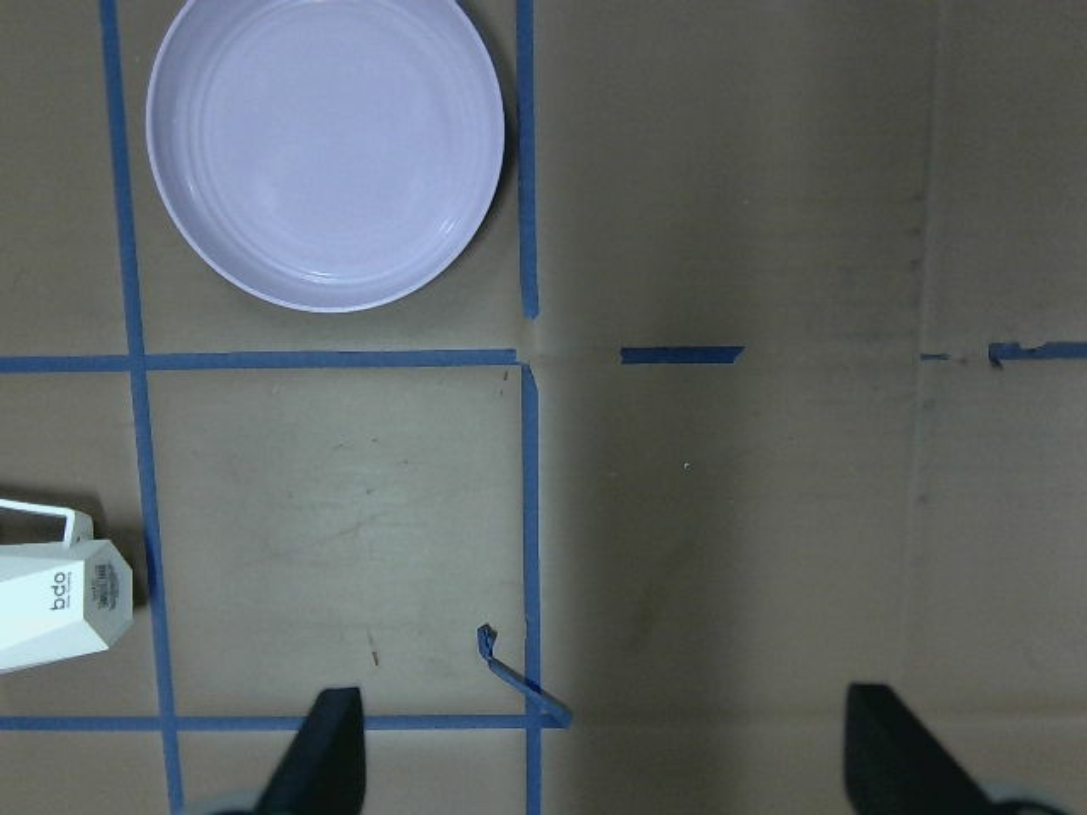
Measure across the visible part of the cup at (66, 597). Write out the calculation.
Actual size ≈ 9.2 cm
Edge pixels: (66, 508), (66, 657)
Size in the image = 657 - 508 = 149 px
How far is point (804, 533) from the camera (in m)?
0.496
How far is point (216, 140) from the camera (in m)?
0.452
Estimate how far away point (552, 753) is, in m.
0.519
